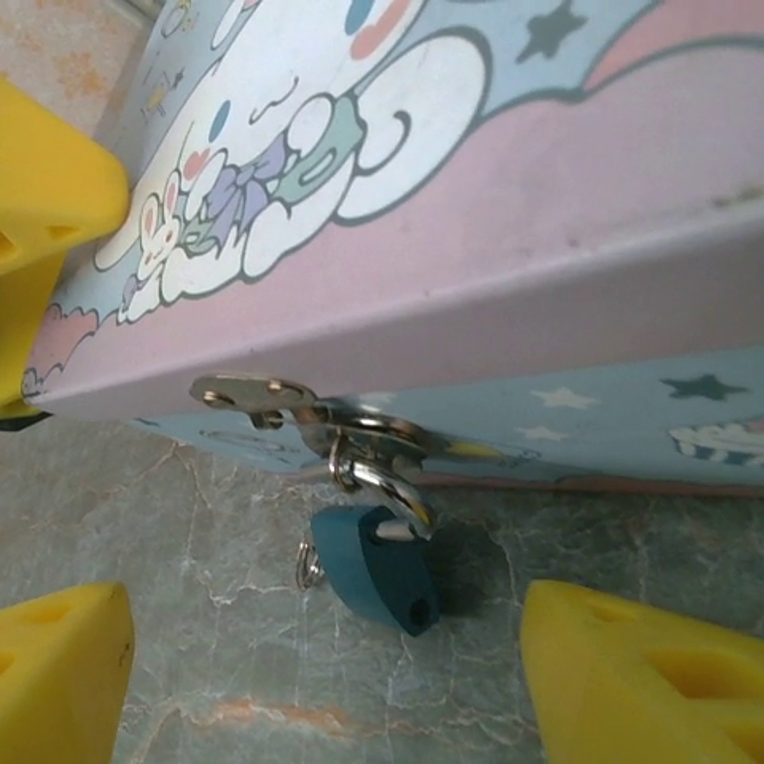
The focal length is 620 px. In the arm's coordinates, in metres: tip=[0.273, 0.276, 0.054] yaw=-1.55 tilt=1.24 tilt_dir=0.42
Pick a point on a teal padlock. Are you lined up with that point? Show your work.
Teal padlock: at (379, 576)
Going straight down, the gripper lands at: (484, 646)
Gap right in the image: about -0.002 m
Gap up in the image: about 0.009 m
Image right, in the arm's axes = (cos(yaw), sin(yaw)) = (cos(-1.55), sin(-1.55)) = (0.021, -1.000)
Image up, in the arm's axes = (-sin(yaw), cos(yaw)) = (1.000, 0.021)
Move = gap right * image right + gap up * image up = -0.002 * (0.021, -1.000) + 0.009 * (1.000, 0.021) = (0.009, 0.002) m
Target = tip + move = (0.273, 0.276) + (0.009, 0.002) = (0.282, 0.278) m
Length of the move = sqrt(0.009^2 + 0.002^2) = 0.009 m
Lined up (within 0.02 m)? 0.009 < 0.02, so yes
